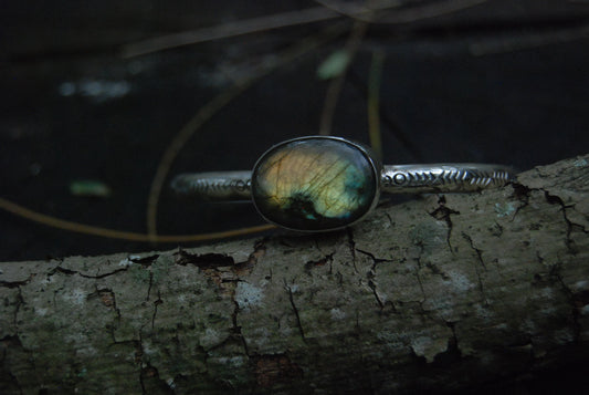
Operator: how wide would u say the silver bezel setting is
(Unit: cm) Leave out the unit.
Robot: 2.2
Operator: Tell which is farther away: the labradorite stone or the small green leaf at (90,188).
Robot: small green leaf
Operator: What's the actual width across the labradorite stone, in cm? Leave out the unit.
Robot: 2.1
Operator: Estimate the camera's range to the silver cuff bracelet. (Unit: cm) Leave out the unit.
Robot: 11.7
